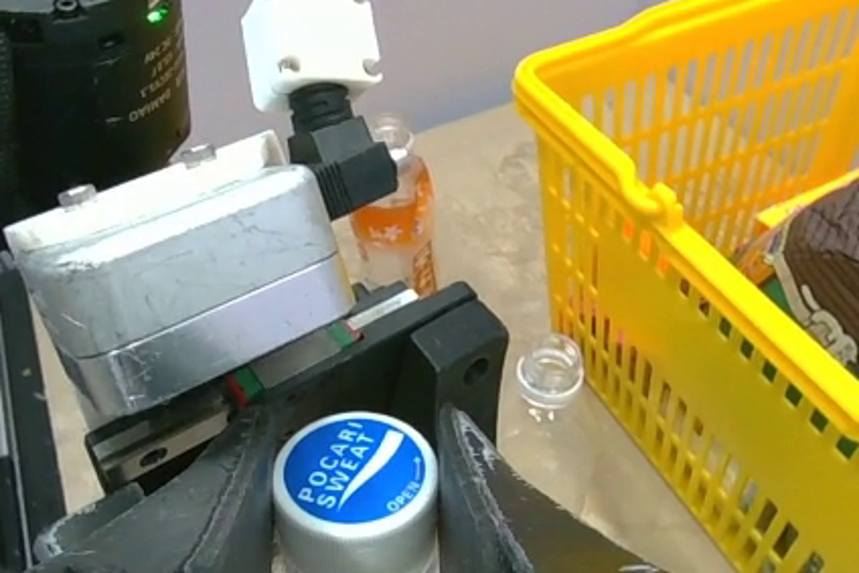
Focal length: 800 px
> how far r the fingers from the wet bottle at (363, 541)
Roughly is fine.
3 centimetres.
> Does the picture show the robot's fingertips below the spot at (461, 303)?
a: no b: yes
b
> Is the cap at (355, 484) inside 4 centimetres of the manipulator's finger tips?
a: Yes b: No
a
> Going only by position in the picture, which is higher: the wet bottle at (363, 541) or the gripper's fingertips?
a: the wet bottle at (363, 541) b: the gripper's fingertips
b
